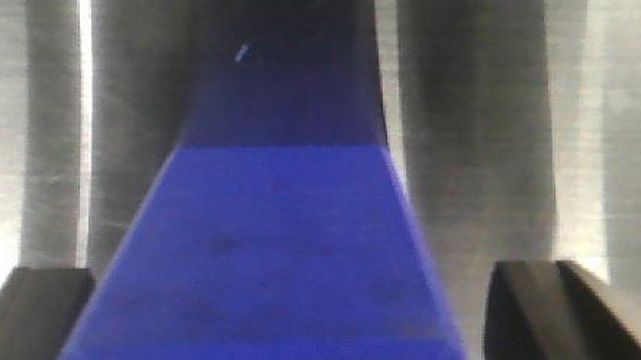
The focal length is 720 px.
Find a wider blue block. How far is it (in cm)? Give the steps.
Location: (266, 340)
Endpoints: (83, 317), (450, 317)
Apparent span = 450 − 83 = 367 px
Real span ≈ 4.2 cm
Depth = focal length × real span / apparent span = 720 × 4.2 / 367 = 8.2 cm
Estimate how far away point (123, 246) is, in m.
0.100
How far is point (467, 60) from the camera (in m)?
0.138
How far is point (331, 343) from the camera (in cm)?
7.9
